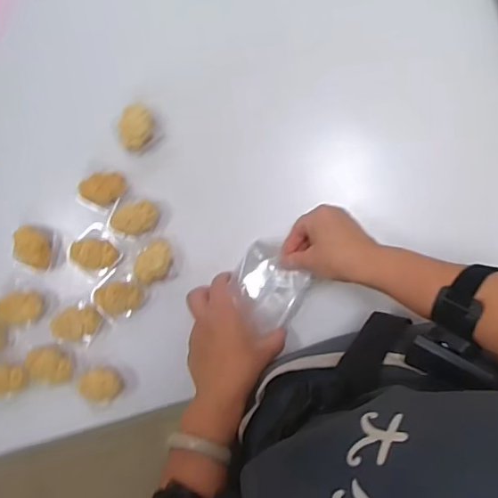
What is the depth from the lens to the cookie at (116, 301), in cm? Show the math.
Edges: (92, 297), (145, 297)
True size parallel to the image plane ≈ 5.9 cm
Apparent size = 145 - 92 = 53 px
Focal length ≈ 500 px
Distance from the camera = focal length · true size / apparent size = 500 · 5.9 / 53 = 55.7 cm
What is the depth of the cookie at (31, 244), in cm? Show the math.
Edges: (34, 224), (34, 269)
True size parallel to the image plane ≈ 5.1 cm
Apparent size = 269 - 224 = 45 px
Distance from the camera = focal length · true size / apparent size = 500 · 5.1 / 45 = 56.7 cm
